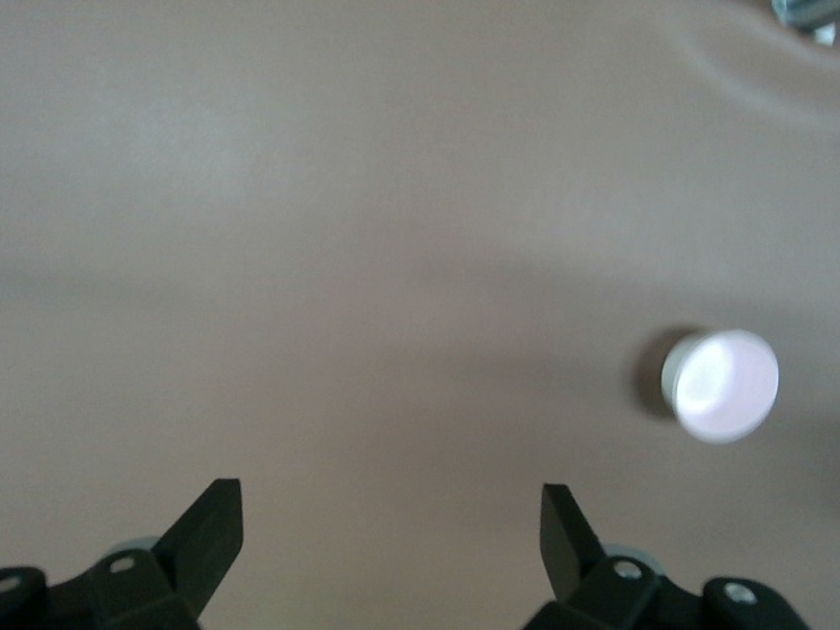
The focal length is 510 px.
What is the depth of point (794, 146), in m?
0.553
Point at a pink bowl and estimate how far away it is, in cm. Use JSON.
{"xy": [721, 381], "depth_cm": 58.2}
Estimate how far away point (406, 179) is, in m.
0.522
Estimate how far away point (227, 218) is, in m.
0.513
